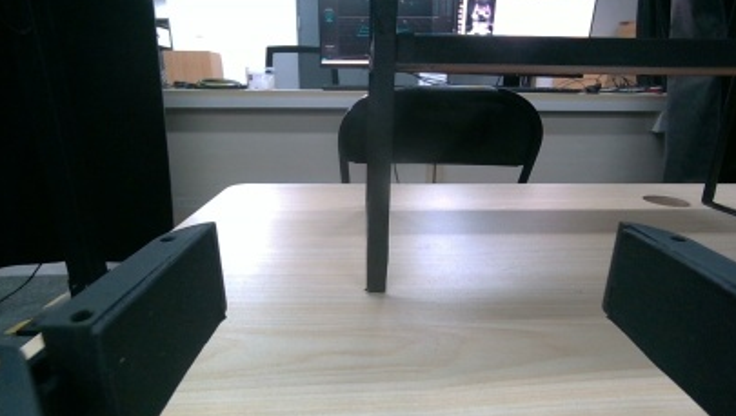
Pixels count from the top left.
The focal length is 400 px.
(1) The surface at <291, 387> closer than the black chair at <440, 135>? Yes or no?
Solution: yes
(2) depth from camera for the surface at <120, 99>
Report lengths in inches. A rough figure will do. Say it as you would aloud.
Solution: forty-seven inches
(3) In this picture, how far from the camera is the surface at <651, 28>? Report lengths in inches. A rough figure will do. Say it as you would aloud.
Solution: sixty-eight inches
(4) What's the camera depth reading for the surface at <53, 213>? Report lengths in inches. A rough figure will do. Say it as you would aloud.
Solution: forty-eight inches
(5) Find which of the surface at <716, 122> and the surface at <506, 217> lies farther from the camera.
Solution: the surface at <716, 122>
(6) I need the actual distance from the black chair at <440, 135> to the surface at <291, 387>, not the on-screen one. Report lengths in inches. A rough figure will do. Say it as you would aloud.
Solution: twenty-six inches
(7) Let me know the depth of the surface at <704, 151>. Report lengths in inches. A rough figure will do. Say it as you would aloud.
Solution: forty-eight inches
